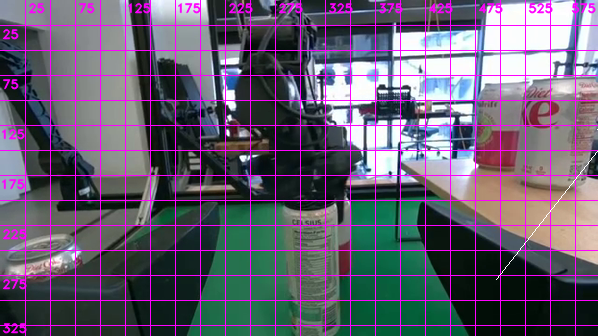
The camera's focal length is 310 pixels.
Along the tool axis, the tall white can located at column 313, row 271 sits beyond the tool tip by 13.2 cm.
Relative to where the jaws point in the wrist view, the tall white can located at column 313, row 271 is 13.2 cm down.
